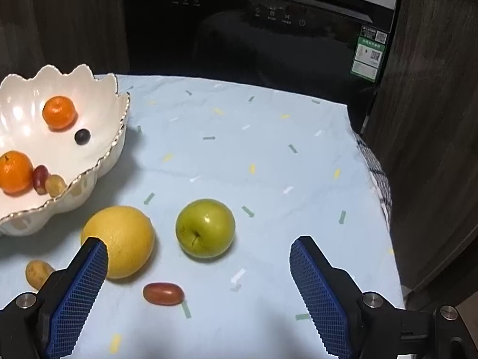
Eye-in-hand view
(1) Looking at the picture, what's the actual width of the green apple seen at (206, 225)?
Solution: Approx. 4.6 centimetres
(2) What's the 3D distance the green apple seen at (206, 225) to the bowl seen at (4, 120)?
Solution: Approx. 33.1 centimetres
